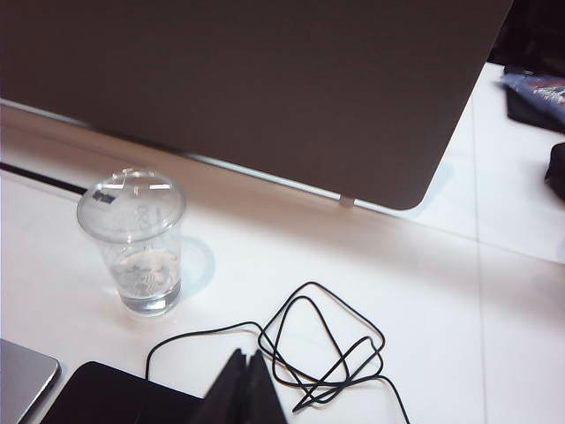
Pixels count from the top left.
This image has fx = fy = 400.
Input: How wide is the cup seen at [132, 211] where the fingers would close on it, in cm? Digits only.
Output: 8.0
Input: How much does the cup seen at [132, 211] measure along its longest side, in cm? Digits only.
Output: 15.1
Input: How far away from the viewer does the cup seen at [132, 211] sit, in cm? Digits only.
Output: 36.9
